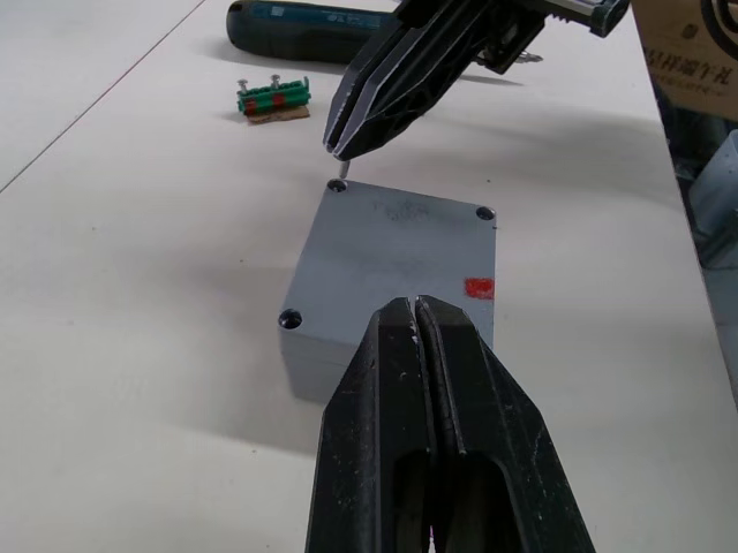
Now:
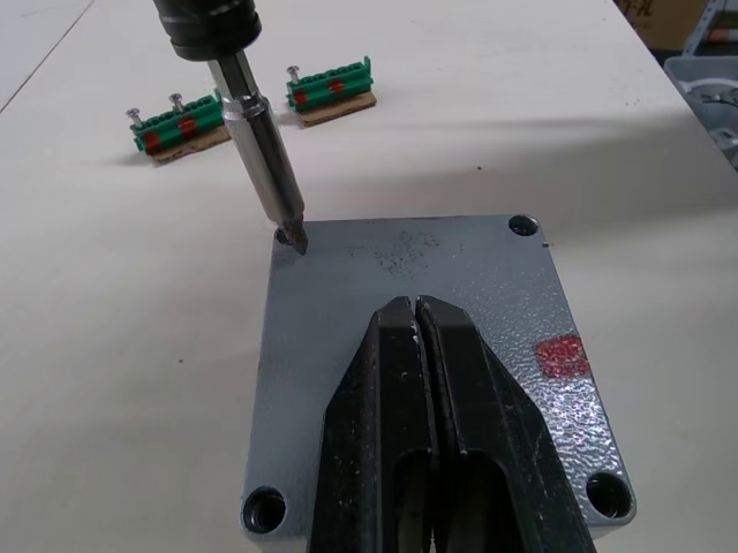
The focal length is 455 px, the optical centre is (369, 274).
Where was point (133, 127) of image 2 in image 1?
[239, 92]
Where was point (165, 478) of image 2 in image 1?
[219, 322]
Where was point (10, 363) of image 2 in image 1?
[131, 234]
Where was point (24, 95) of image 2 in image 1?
[162, 52]
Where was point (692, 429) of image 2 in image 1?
[574, 377]
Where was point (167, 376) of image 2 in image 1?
[232, 264]
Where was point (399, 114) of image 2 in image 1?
[439, 125]
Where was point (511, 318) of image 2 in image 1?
[453, 255]
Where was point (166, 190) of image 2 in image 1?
[253, 144]
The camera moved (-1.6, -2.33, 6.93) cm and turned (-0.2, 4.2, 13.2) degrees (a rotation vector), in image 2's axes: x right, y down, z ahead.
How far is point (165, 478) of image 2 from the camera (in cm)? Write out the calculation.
Match in image 1: (219, 322)
Lens distortion: small
Corrected for the turn = (219, 322) rotated by (0.2, -4.2, -13.2) degrees = (197, 359)
Parallax in y = 359 − 478 = -119 px
Pixels from centre = 359 − 274 = 85 px
Depth = (focal length × move down − pixels from centre × move ahead) / parallax = (455 × (-2.33) − 85 × 6.93) / (-119) = (-1060.15 − 589.05) / (-119) = -1649.2 / (-119) = 13.9 cm
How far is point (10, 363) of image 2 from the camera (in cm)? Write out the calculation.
Match in image 1: (131, 234)
Lens distortion: too large to triangulate
Depth ≈ 16.4 cm
